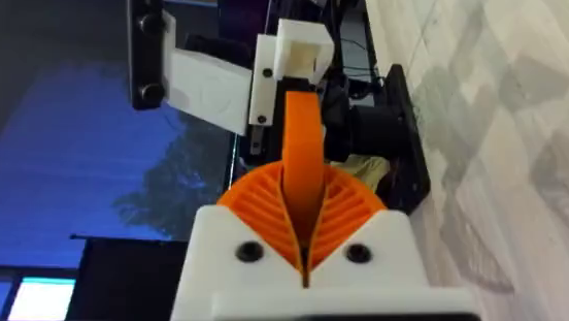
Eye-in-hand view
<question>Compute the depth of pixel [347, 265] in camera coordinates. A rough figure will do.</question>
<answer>around 11 cm</answer>
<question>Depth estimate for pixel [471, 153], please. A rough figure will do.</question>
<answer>around 33 cm</answer>
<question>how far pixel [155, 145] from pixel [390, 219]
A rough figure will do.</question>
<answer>around 273 cm</answer>
